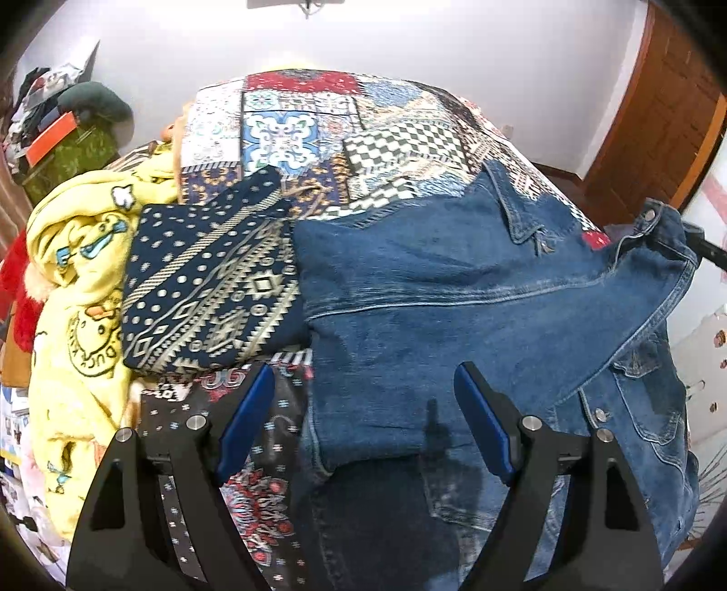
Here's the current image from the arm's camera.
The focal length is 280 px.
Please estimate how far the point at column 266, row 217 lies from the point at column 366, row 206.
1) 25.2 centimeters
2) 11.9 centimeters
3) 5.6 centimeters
2
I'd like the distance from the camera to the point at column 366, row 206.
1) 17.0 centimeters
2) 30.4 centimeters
2
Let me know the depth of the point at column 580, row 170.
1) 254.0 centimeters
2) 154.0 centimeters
2
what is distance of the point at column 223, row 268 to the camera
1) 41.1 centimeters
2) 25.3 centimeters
2
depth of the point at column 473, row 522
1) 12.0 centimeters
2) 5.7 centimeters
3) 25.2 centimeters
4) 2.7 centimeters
1
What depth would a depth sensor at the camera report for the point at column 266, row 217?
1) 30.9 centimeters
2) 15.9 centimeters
1
